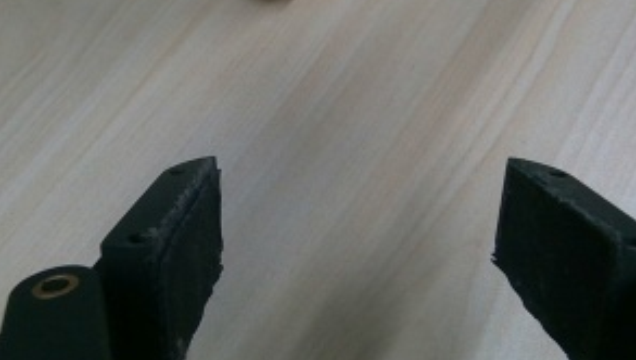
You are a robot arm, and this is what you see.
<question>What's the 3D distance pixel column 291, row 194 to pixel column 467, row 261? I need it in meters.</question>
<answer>0.058</answer>
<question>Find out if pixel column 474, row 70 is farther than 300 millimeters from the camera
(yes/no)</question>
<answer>no</answer>
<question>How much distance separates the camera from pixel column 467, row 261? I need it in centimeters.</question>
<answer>14.4</answer>
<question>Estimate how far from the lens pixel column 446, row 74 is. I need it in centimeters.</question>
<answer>16.1</answer>
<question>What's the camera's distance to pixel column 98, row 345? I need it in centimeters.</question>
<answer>5.6</answer>
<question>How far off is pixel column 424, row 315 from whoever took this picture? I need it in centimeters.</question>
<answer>14.0</answer>
